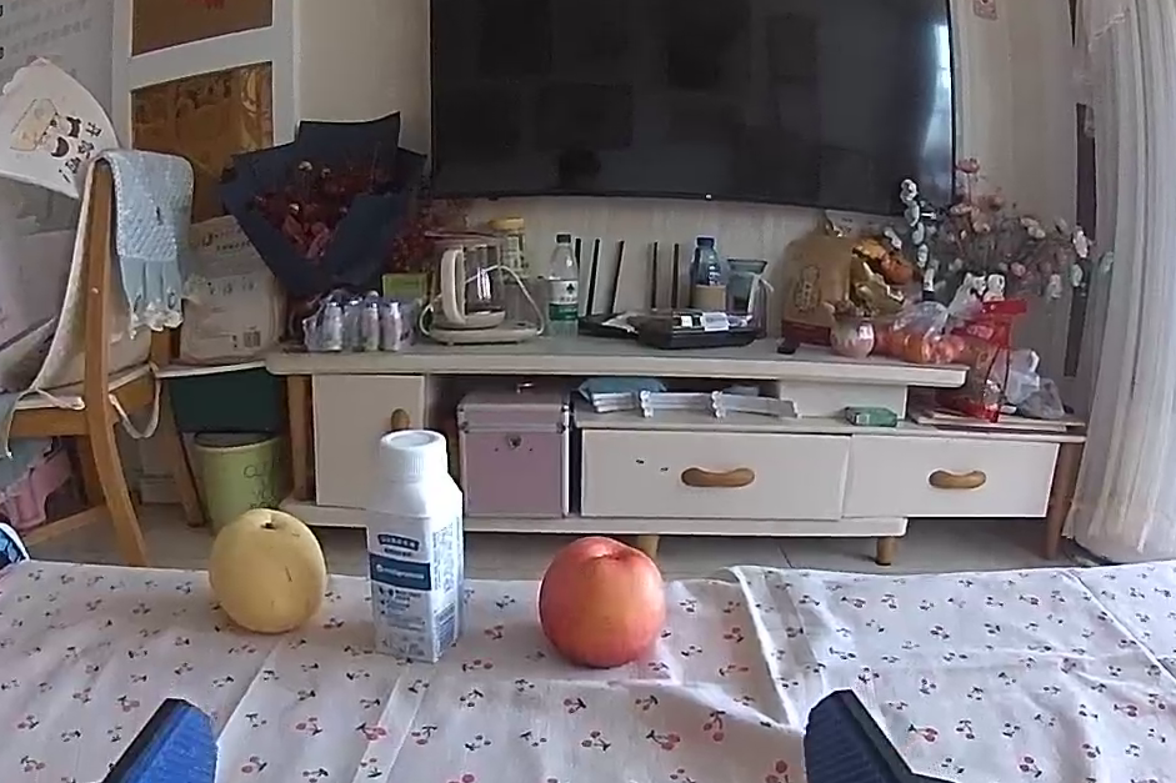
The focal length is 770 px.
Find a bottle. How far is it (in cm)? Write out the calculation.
Pixel: (415, 550)
Endpoints: (414, 430), (414, 659)
Apparent size = 659 - 430 = 229 px
Real size: about 14.0 cm
Depth = focal length * real size / apparent size = 770 * 14.0 / 229 = 47.1 cm
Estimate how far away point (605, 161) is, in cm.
157.5
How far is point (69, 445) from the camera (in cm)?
189.3
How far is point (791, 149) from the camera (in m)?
1.524
